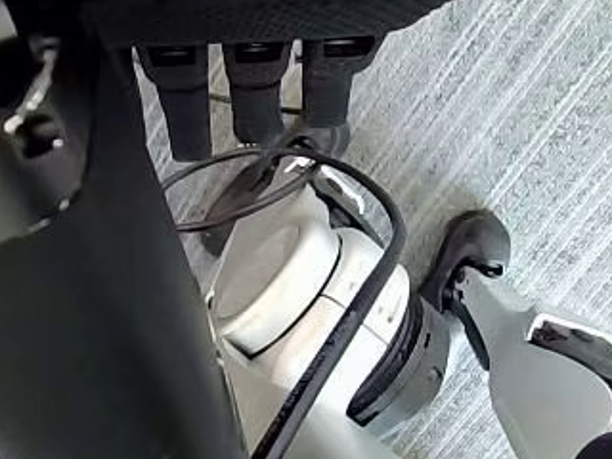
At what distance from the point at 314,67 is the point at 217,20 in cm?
6.3

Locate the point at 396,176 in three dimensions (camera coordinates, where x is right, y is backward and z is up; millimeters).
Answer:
(96, -668, 59)

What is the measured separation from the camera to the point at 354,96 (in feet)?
2.108

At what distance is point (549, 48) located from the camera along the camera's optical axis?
64.7 centimetres

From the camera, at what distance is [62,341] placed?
69 millimetres

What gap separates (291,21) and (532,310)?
1.643 feet

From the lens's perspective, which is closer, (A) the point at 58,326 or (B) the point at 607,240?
(A) the point at 58,326

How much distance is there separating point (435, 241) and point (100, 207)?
646 mm

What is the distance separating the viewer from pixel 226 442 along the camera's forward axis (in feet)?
0.333

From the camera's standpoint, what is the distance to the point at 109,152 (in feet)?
0.218

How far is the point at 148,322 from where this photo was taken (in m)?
0.077

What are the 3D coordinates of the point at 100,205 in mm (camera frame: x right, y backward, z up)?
(-25, -66, 3)

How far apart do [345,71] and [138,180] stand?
0.236ft

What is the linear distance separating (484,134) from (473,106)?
34mm

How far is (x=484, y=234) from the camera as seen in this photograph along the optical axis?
633 millimetres

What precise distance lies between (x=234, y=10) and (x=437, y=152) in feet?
2.022

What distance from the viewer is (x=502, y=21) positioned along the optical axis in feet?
2.087

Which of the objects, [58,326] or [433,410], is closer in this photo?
[58,326]

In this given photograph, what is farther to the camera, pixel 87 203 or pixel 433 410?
pixel 433 410

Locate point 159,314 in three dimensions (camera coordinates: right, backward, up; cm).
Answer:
(-2.1, -7.9, -1.2)

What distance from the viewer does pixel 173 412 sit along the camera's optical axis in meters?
0.086
